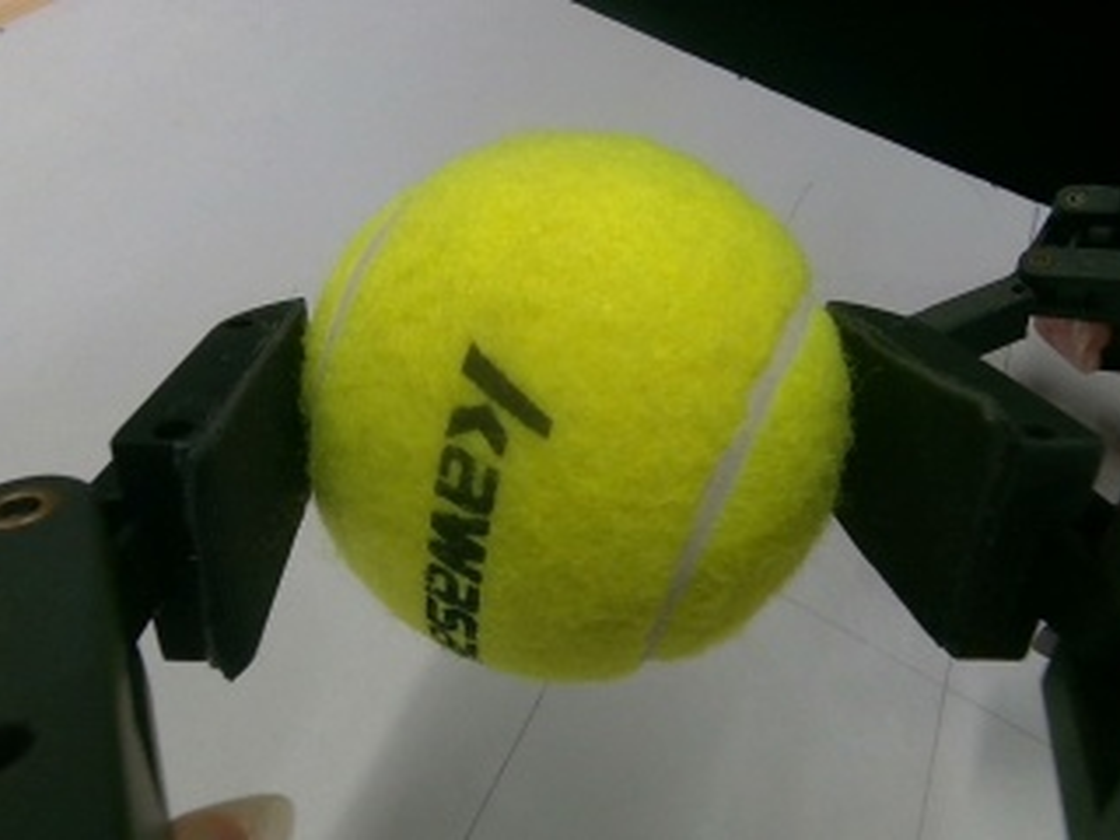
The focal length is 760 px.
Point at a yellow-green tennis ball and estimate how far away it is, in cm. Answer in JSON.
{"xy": [579, 383], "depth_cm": 7.6}
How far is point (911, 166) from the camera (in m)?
0.337
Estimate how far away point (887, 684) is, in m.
0.197
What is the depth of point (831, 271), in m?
0.289
